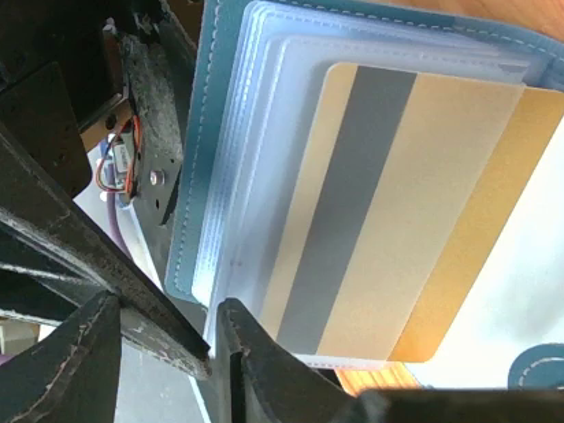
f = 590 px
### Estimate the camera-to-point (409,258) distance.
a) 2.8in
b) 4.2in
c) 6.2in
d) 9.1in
c)

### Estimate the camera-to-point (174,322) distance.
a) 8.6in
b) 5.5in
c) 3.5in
b)

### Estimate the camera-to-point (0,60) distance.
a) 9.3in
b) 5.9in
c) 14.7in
b)

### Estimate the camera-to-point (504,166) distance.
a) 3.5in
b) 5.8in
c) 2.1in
b)

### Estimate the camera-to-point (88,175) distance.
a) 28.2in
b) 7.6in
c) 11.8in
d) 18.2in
b)

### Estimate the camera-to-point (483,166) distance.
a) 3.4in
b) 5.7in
b)

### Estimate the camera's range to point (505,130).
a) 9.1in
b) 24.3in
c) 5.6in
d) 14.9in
c)

